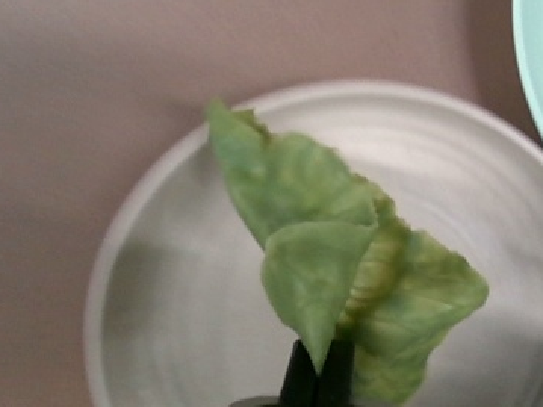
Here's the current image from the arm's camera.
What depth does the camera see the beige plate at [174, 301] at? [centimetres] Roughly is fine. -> 24 centimetres
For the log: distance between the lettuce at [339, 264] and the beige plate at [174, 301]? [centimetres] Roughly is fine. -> 11 centimetres
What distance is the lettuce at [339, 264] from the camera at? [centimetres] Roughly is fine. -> 15 centimetres
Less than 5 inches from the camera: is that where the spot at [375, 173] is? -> no
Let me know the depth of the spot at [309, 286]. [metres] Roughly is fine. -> 0.15 metres
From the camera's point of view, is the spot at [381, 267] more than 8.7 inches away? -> no
